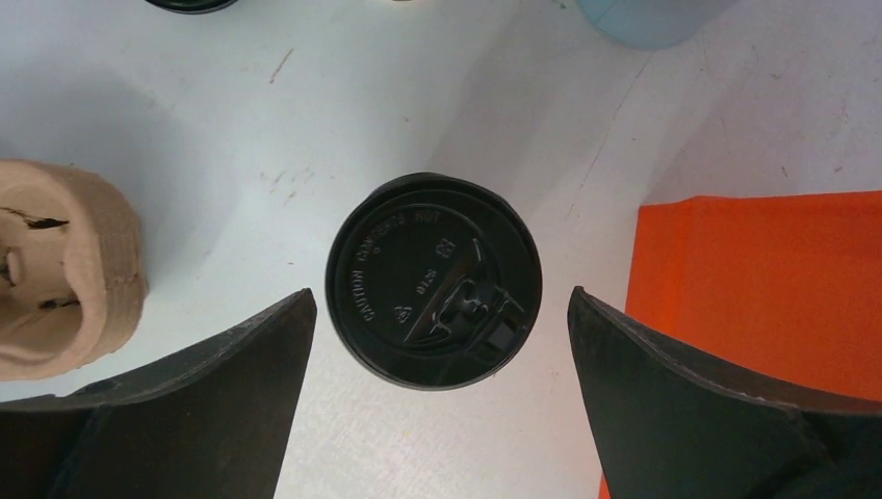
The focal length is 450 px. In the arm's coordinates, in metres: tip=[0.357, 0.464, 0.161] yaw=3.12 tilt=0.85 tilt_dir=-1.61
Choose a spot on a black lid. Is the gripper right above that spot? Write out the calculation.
Black lid: at (433, 285)
Going straight down, the gripper lands at: (438, 289)
Offset right in the picture ≈ -0.002 m
Offset up in the picture ≈ 0.002 m
Picture right, in the arm's axes = (cos(yaw), sin(yaw)) = (cos(3.12), sin(3.12)) = (-1.000, 0.022)
Picture up, in the arm's axes = (-sin(yaw), cos(yaw)) = (-0.022, -1.000)
Move = offset right × picture right + offset up × picture up = -0.002 × (-1.000, 0.022) + 0.002 × (-0.022, -1.000) = (0.002, -0.002) m
New position = tip + move = (0.357, 0.464) + (0.002, -0.002) = (0.359, 0.462) m
Length of the move = √(0.002² + (-0.002)²) = 0.003 m
Lined up (within 0.02 m)? 0.003 < 0.02, so yes
